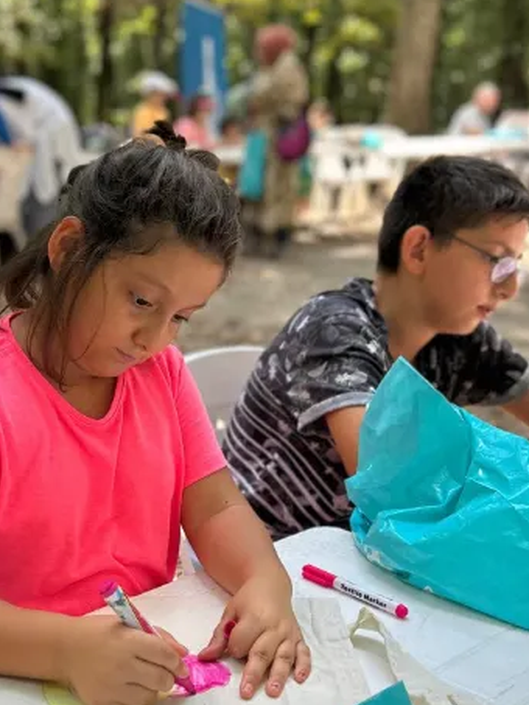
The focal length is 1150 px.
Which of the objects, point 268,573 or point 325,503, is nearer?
point 268,573

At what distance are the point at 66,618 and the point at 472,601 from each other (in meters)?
0.51

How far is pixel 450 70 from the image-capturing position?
2429 centimetres

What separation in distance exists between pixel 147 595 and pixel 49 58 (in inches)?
477

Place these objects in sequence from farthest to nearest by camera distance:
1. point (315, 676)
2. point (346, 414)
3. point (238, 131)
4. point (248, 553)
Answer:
point (238, 131)
point (346, 414)
point (248, 553)
point (315, 676)

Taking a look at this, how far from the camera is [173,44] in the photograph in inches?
810

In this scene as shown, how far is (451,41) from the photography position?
22.9 meters

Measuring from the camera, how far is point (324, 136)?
36.9ft

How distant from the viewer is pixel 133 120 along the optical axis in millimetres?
9706

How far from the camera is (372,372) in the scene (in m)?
1.85

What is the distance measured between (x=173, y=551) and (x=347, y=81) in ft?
79.5

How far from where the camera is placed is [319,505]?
192cm

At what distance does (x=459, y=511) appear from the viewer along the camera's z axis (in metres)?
1.43

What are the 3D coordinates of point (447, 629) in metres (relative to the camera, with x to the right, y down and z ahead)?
(0.21, 0.32, 1.34)

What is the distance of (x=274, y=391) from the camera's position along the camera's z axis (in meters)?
1.92

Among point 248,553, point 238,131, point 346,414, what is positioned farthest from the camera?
point 238,131

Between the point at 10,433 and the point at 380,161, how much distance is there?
1001 centimetres

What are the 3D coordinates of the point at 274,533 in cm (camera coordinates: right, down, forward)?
(2, 31, 197)

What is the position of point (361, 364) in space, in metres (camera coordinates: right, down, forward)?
(0.15, 0.02, 1.84)

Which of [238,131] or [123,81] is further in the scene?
[123,81]

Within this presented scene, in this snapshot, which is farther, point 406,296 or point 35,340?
point 406,296

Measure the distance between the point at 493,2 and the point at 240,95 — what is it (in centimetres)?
1191

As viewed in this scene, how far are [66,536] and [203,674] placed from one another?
12.6 inches
